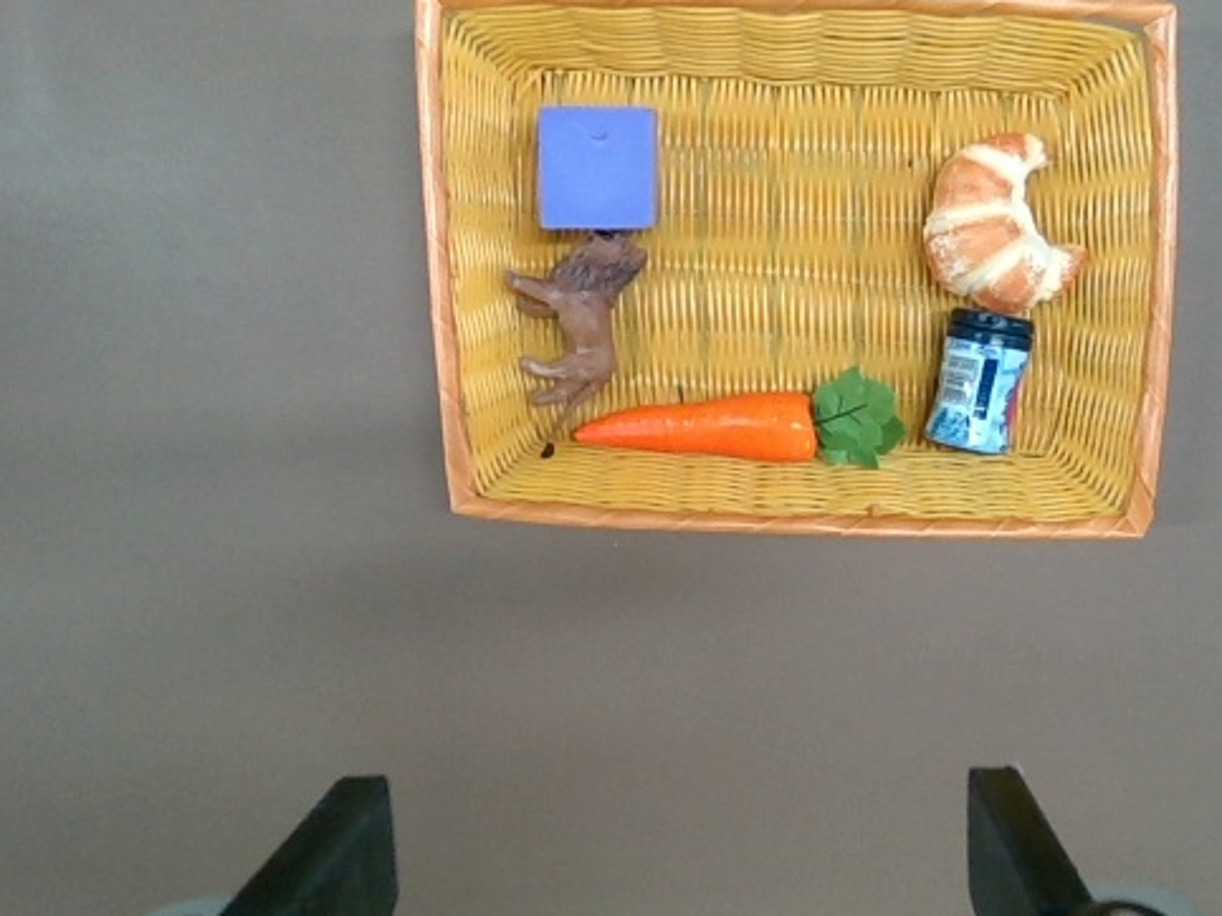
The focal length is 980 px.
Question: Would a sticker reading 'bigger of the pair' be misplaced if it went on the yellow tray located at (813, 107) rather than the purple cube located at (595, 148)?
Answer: no

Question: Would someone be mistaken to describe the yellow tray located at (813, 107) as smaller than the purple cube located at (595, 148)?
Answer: yes

